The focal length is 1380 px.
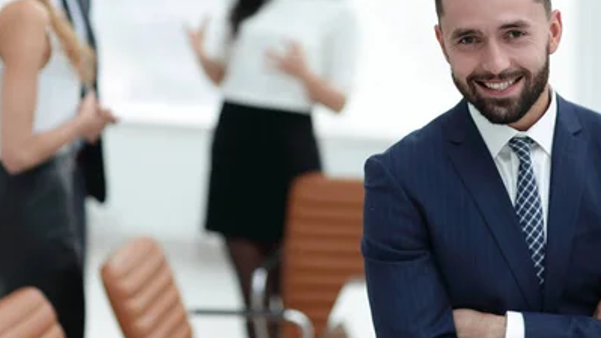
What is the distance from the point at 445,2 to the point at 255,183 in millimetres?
2430

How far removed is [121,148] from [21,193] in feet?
11.3

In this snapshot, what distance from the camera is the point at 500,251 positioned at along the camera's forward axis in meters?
1.92

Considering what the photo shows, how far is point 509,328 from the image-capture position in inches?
76.0

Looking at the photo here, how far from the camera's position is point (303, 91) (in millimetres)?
4234

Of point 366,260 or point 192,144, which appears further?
point 192,144

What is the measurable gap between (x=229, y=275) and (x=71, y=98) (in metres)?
3.05

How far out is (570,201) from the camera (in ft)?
6.30

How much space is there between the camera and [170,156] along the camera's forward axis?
653 centimetres

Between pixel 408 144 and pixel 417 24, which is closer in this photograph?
pixel 408 144

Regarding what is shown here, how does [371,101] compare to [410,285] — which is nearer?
[410,285]

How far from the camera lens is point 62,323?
3279 millimetres

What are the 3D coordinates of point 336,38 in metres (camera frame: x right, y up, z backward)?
(0.11, 0.40, -4.27)

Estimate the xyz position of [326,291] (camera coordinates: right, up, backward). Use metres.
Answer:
(0.07, -0.34, -3.84)

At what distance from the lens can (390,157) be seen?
1.96 m

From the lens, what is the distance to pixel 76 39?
3186mm

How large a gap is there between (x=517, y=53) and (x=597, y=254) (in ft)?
1.07

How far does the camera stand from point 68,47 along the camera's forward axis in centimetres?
318

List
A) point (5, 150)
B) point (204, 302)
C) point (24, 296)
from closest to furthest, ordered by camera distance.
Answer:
point (24, 296) < point (5, 150) < point (204, 302)

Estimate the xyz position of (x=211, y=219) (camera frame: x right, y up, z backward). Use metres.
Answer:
(-0.27, -0.16, -4.28)

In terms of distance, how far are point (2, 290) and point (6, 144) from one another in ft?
1.17

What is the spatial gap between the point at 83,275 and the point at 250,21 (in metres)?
1.29

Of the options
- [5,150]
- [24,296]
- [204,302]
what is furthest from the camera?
[204,302]
